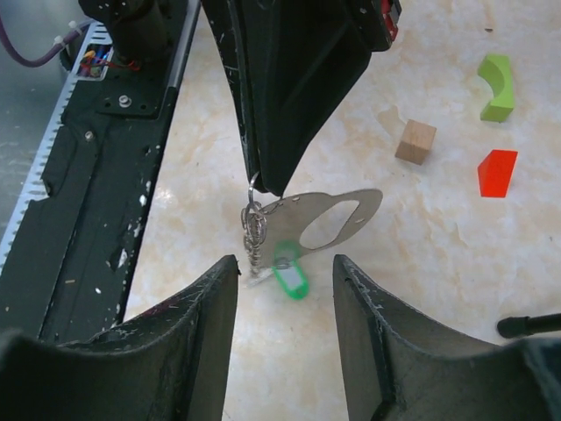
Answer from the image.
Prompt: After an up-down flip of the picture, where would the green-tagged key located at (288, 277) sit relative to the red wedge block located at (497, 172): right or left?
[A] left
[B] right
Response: [A]

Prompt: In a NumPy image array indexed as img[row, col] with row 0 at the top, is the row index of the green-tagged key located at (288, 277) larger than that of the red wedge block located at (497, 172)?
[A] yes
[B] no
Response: [A]

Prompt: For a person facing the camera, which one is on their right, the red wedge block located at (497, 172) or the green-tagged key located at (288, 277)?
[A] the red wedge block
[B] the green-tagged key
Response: [B]

